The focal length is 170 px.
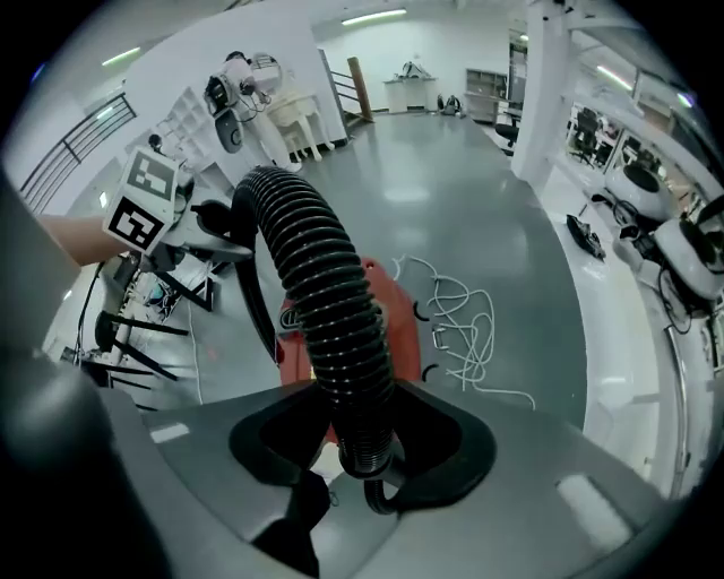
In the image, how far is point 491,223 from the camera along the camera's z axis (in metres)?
0.74

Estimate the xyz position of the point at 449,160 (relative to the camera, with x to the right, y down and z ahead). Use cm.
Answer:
(76.2, -116.0, 115.8)

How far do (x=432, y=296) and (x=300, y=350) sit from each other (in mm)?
567

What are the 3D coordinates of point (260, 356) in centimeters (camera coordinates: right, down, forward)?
(-48.3, 30.0, 73.0)

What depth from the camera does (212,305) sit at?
3.226 ft

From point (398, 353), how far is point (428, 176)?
4.474 feet

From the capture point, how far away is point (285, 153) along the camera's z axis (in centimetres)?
155.0

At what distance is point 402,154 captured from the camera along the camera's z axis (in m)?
1.38

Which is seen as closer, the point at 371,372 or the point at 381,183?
the point at 371,372

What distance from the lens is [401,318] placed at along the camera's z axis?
21.6 centimetres

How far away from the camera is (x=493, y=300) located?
57.1 cm

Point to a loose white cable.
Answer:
[464, 318]

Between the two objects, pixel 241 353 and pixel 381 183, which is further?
pixel 381 183

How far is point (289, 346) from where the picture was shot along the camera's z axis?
22.4cm

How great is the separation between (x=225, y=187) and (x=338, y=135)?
210.8 centimetres

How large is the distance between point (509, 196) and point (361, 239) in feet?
3.32

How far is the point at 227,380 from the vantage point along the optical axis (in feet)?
2.33

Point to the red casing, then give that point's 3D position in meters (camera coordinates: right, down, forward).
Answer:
(397, 322), at (0.045, 0.036, 0.210)

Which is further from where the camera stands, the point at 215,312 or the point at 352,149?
the point at 352,149
